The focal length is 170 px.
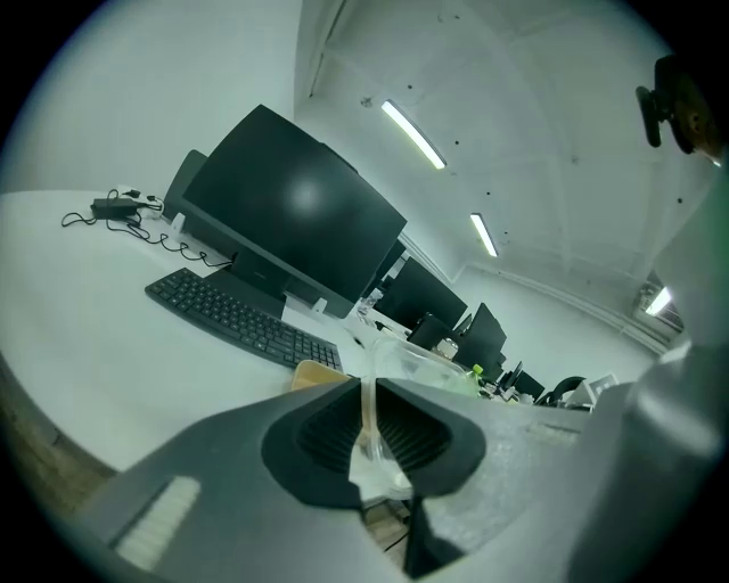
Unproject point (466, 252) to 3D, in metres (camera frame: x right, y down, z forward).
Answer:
(2.306, -0.921, 3.571)

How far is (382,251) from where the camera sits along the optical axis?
19.09 inches

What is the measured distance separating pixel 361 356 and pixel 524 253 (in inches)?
149.75

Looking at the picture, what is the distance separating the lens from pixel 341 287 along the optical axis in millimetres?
462

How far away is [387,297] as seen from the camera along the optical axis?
977 millimetres

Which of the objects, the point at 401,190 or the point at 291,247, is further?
the point at 401,190

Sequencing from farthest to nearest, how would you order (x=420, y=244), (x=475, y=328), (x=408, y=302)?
(x=420, y=244) → (x=408, y=302) → (x=475, y=328)

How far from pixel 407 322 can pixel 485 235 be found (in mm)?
2445

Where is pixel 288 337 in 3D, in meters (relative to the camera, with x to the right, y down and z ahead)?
(-0.165, 0.098, 0.345)

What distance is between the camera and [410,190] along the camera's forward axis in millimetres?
2867

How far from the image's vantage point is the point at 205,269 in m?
0.34

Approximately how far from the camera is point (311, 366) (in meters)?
0.28

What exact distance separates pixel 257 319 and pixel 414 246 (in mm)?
3194

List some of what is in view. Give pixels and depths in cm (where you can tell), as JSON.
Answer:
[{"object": "lid", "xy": [424, 363]}, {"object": "tan container", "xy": [316, 375], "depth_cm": 28.6}]

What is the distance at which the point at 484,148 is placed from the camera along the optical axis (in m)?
1.61

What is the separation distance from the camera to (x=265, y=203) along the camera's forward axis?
33.6cm

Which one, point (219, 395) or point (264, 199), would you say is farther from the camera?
point (264, 199)

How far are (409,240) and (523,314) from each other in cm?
248.9
